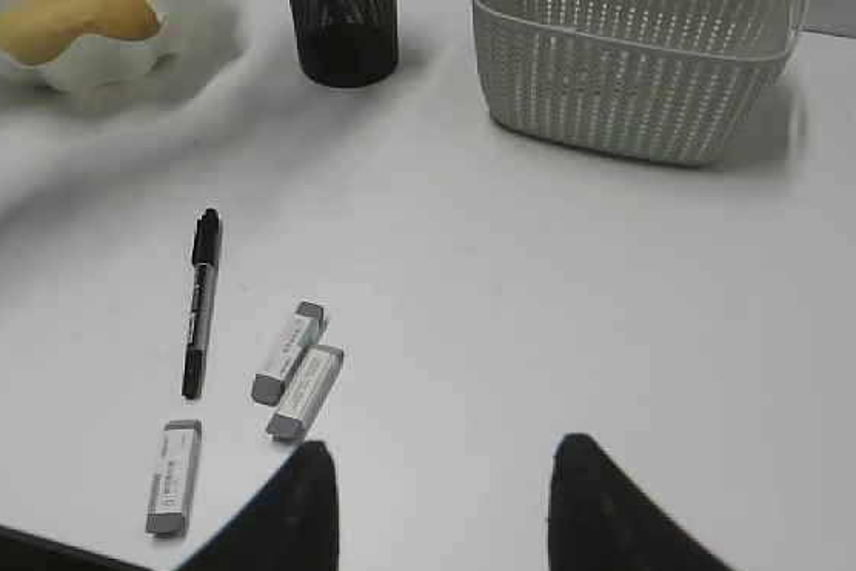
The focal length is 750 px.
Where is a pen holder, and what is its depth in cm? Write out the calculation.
Pixel: (345, 37)
Edges: (297, 43), (396, 43)
Size in the image = 396 - 297 = 99 px
Physical size ≈ 6.9 cm
Distance from the camera = focal length * physical size / size in the image = 750 * 6.9 / 99 = 52.3 cm
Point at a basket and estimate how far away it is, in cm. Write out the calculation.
Pixel: (659, 80)
Edges: (481, 82), (773, 82)
Size in the image = 773 - 481 = 292 px
Physical size ≈ 17.5 cm
Distance from the camera = focal length * physical size / size in the image = 750 * 17.5 / 292 = 44.9 cm
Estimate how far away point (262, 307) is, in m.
0.42
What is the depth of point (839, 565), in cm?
32.8
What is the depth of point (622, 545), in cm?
8.6
